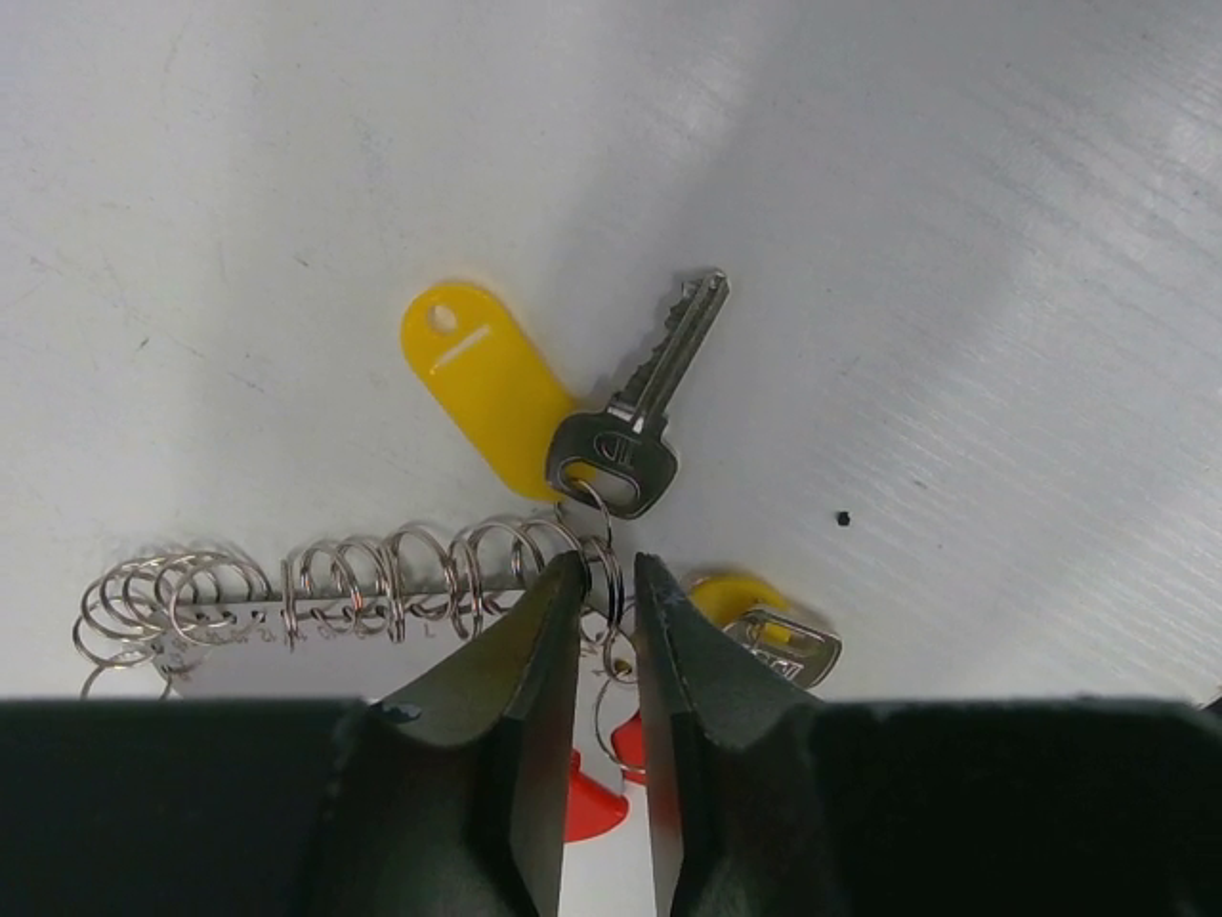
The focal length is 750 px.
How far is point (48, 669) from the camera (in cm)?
24.2
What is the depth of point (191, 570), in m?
0.196
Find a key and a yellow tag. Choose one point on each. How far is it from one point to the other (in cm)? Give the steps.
Key: at (617, 440), depth ≈ 13.4 cm
Yellow tag: at (468, 352), depth ≈ 13.6 cm
Gap in the image plane ≈ 3.1 cm
Depth gap = 13.6 - 13.4 = 0.2 cm
Total distance = sqrt(gap in the image plane^2 + depth gap^2) = sqrt(3.1^2 + 0.2^2) = 3.1 cm
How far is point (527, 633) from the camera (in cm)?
9.7
